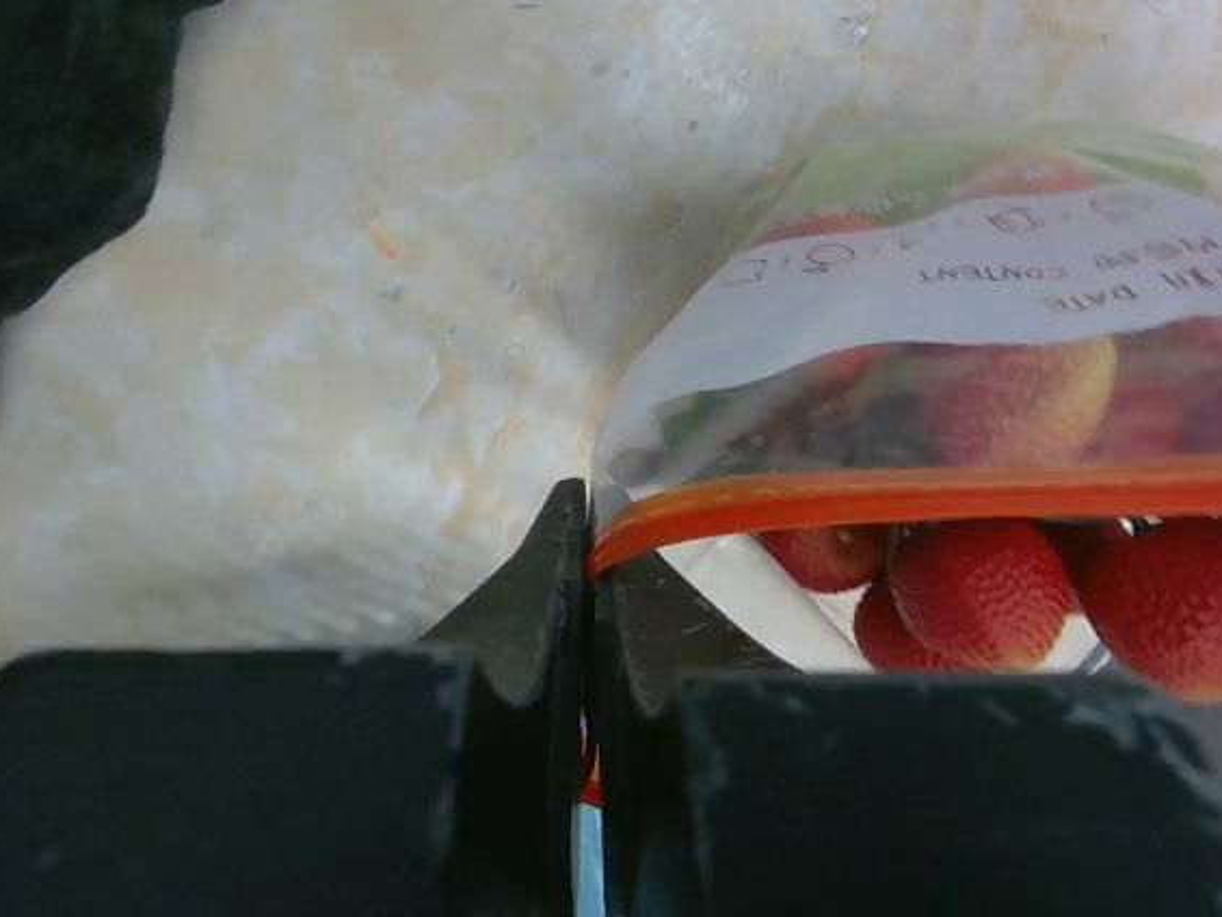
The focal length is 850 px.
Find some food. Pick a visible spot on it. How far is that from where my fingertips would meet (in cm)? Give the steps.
Where the fingertips would meet: pixel (593, 508), depth ≈ 14.9 cm
Food: pixel (983, 593), depth ≈ 17.4 cm
Ahead = object depth − fingertip depth = 17.4 − 14.9 = 2.5 cm
Right of the fingertips ≈ 8.1 cm
Down from the fingertips ≈ 2.1 cm
Straight-line distance = √(ahead² + right² + down²) = √(2.5² + 8.1² + 2.1²) = 8.7 cm
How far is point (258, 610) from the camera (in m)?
0.306
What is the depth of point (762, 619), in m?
0.345
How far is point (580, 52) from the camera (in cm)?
28.5
